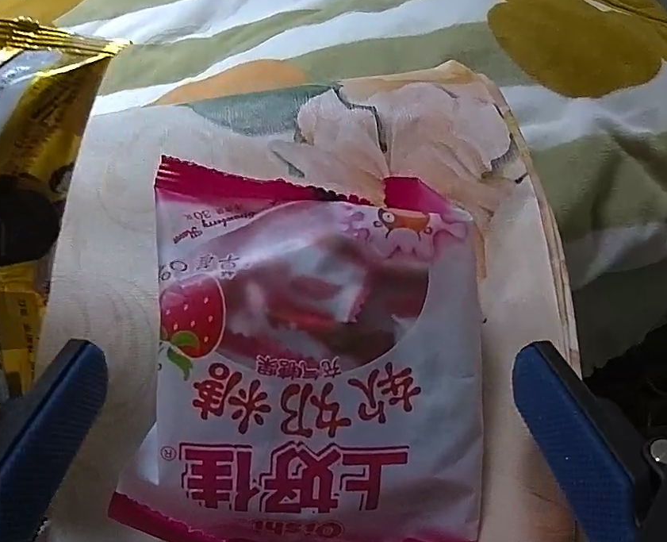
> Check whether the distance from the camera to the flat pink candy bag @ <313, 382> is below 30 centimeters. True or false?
true
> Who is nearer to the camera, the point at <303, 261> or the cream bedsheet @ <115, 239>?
The point at <303, 261> is nearer the lens.
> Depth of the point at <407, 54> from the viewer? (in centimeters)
Somewhere near 34.9 centimeters.
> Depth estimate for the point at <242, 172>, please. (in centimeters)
I'd estimate 16.5 centimeters.
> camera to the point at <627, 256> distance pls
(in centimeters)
Maybe 30.9 centimeters.
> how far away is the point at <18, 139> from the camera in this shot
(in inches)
The camera is 3.9 inches from the point at <18, 139>.
